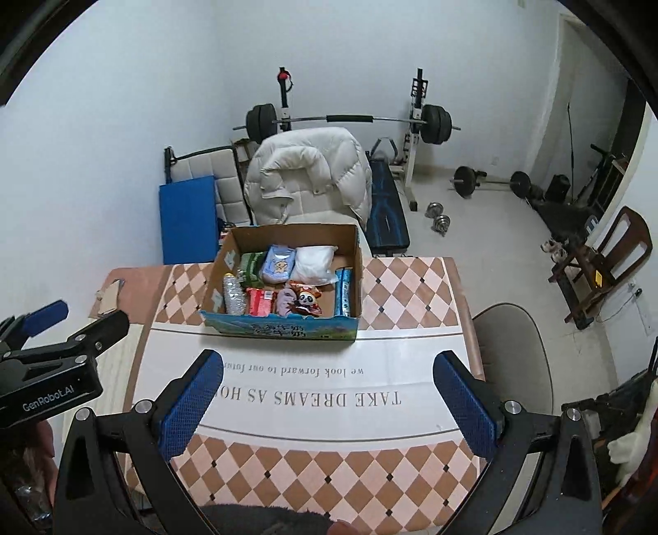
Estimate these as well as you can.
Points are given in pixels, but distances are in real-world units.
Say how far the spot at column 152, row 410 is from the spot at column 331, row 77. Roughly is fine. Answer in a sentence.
As the crow flies, the spot at column 152, row 410 to the spot at column 331, row 77 is 2.2 m.

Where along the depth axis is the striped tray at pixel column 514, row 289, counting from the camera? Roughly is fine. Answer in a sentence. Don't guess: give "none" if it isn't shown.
none

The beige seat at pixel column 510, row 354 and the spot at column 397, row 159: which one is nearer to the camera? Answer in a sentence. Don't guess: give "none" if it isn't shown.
From the camera's viewpoint, the closer of the beige seat at pixel column 510, row 354 and the spot at column 397, row 159 is the beige seat at pixel column 510, row 354.

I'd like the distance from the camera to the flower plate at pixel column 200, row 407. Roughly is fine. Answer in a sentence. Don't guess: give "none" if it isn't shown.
none

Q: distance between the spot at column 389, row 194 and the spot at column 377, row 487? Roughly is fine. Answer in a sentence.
Going straight from the spot at column 389, row 194 to the spot at column 377, row 487 covers 1.8 m.

